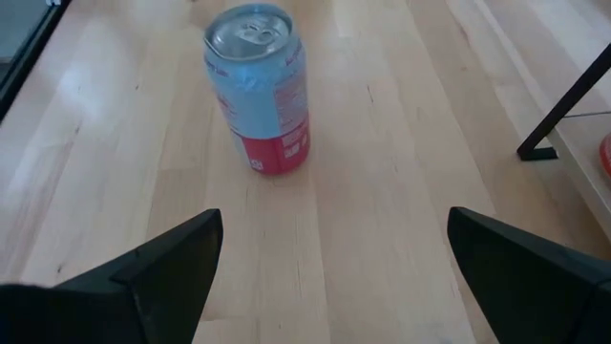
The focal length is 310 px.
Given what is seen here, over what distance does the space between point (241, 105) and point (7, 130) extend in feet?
0.956

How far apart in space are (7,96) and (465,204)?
47.8 centimetres

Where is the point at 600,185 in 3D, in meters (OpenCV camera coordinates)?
(0.192, 0.009, 0.198)

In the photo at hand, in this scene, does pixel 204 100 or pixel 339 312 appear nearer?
pixel 339 312

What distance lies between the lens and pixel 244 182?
0.864ft

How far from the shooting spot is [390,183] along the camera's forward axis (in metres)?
0.253

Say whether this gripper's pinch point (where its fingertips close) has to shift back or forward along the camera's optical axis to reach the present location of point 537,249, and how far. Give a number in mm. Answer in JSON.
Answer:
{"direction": "back", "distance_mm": 38}

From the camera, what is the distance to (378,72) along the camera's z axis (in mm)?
323

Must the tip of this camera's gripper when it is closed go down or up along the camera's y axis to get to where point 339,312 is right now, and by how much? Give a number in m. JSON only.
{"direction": "down", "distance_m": 0.076}

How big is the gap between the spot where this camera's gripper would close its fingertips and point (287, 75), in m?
0.110

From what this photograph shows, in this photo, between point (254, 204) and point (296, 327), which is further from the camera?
point (254, 204)

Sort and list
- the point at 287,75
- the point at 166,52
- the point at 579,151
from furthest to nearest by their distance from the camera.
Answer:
the point at 166,52 > the point at 579,151 > the point at 287,75

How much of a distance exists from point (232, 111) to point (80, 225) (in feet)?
0.551

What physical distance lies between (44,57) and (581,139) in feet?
1.805

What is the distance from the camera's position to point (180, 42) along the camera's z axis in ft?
1.219

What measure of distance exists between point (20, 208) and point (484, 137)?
16.20 inches

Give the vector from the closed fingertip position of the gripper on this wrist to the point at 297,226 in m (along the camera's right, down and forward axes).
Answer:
(-0.016, 0.025, 0.130)

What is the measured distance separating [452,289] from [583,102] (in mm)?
228

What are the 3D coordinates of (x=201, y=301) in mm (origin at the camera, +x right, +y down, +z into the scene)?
(-30, 38, 89)

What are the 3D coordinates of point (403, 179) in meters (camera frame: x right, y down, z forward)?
(0.082, 0.006, 0.255)

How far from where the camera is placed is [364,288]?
0.698ft

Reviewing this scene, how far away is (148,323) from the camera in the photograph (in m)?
0.064

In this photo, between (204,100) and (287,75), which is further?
(204,100)

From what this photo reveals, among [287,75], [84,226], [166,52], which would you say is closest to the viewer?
[287,75]

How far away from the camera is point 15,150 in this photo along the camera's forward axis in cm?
29.9

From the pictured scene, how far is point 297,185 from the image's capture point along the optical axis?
258mm

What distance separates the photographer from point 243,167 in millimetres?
271
